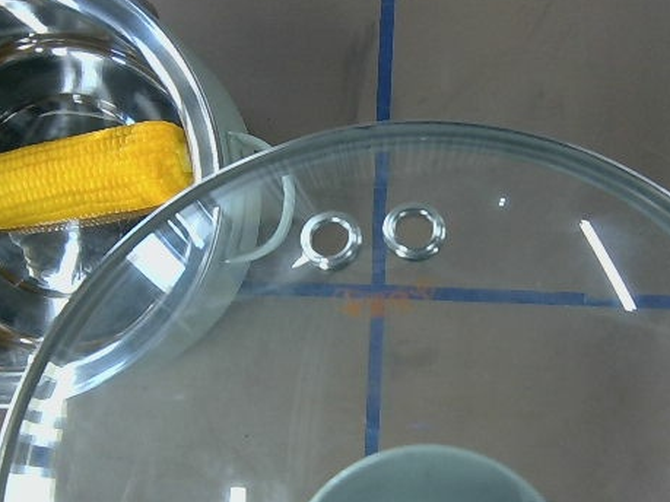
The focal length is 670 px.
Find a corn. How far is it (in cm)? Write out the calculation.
Position in the image: (99, 175)
Edge pixels: (37, 145), (54, 224)
Span in the image = √((54 − 37)² + (224 − 145)²) = 81 px
Actual span ≈ 4.6 cm
Depth = focal length × actual span / span in the image = 670 × 4.6 / 81 = 38.0 cm
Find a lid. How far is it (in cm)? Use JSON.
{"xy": [638, 340], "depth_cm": 45.3}
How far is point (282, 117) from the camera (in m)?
0.484
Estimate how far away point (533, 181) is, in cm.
19.6
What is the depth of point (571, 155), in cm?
18.5
